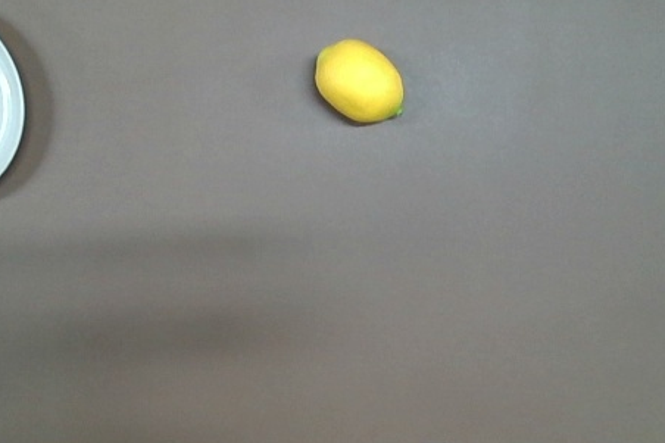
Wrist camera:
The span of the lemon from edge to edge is 0.091 m.
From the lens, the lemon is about 0.510 m away.
